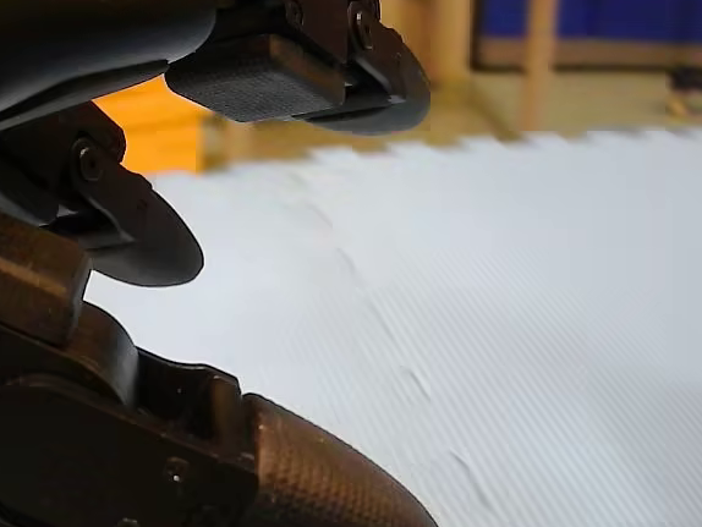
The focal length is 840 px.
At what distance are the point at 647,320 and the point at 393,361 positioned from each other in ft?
0.448

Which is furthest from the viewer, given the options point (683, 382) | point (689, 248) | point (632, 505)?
point (689, 248)

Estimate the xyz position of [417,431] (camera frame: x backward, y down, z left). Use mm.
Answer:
(-333, 67, -27)

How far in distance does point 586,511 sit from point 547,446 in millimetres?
38

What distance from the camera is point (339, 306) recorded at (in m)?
0.410

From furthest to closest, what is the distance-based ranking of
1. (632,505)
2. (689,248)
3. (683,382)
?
(689,248) > (683,382) > (632,505)

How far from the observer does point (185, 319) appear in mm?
400

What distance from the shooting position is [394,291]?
16.59 inches

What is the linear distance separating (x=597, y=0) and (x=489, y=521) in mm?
2508

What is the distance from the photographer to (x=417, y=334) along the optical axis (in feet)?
1.278

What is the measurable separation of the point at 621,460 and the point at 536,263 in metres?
0.152

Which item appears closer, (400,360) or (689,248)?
(400,360)

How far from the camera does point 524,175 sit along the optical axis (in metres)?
0.539

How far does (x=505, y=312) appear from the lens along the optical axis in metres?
0.405

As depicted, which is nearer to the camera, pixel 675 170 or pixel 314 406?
pixel 314 406

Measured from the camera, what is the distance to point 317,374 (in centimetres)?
36.4

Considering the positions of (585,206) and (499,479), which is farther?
(585,206)

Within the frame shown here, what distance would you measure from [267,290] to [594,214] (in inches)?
8.36

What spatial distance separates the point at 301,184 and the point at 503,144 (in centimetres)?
15.3

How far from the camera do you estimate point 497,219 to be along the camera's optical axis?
48.7 cm

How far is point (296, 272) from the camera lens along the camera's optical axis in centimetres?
43.8

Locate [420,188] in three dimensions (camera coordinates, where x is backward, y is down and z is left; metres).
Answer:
(-0.518, -0.046, -0.043)

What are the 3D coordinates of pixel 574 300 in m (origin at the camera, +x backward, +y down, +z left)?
(-0.414, 0.017, -0.115)
